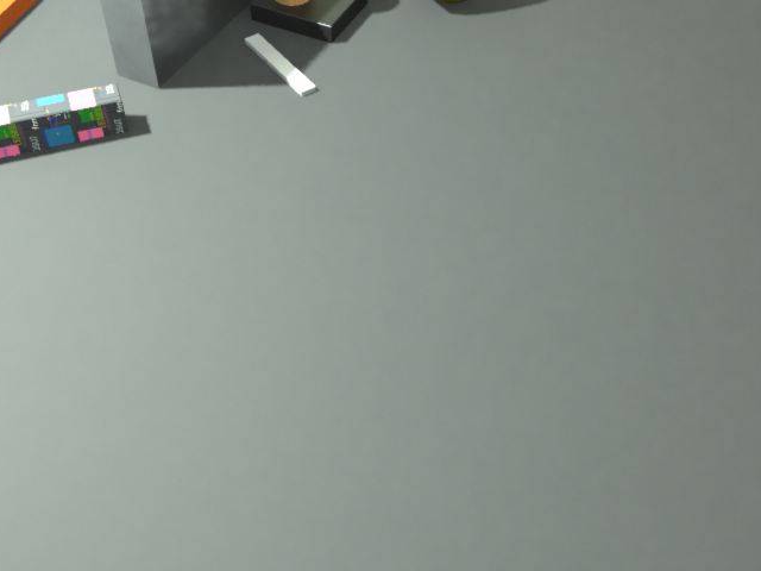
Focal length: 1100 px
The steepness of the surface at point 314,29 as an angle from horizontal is 89°.
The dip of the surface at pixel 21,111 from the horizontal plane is 0°.
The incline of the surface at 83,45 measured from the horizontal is 0°.
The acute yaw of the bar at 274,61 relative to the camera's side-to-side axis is 55°.
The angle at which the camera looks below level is 47°.
